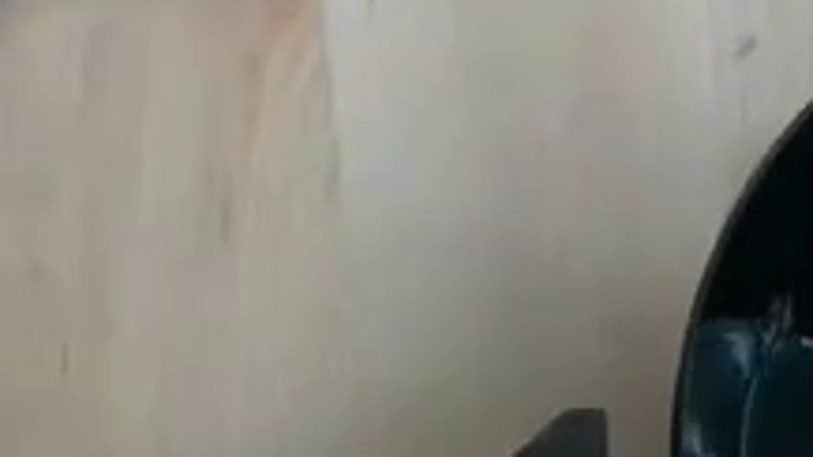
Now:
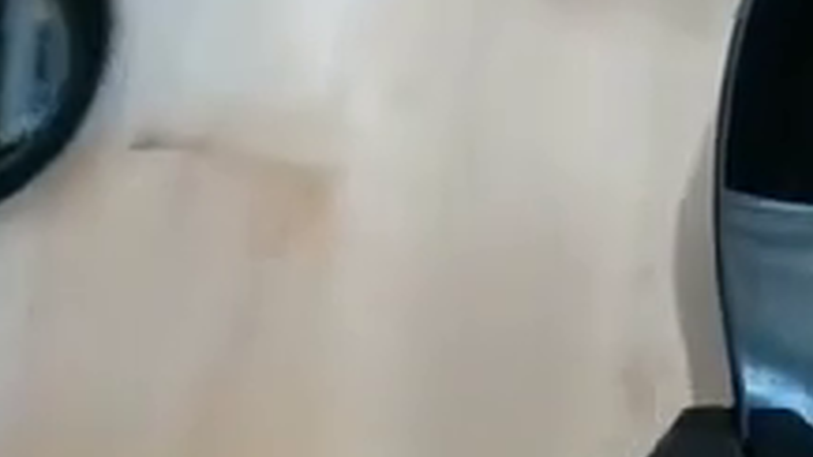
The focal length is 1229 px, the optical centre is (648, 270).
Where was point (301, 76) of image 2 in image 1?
out of view
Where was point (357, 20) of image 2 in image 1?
out of view
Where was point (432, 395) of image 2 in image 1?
[480, 253]
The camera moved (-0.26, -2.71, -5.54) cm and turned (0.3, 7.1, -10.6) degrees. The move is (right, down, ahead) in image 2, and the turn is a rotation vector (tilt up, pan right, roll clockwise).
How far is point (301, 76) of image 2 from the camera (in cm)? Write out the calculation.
In image 1: out of view, so can't triangulate
Estimated depth ≈ 20.1 cm
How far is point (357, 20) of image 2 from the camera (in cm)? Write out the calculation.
In image 1: out of view, so can't triangulate
Estimated depth ≈ 20.5 cm
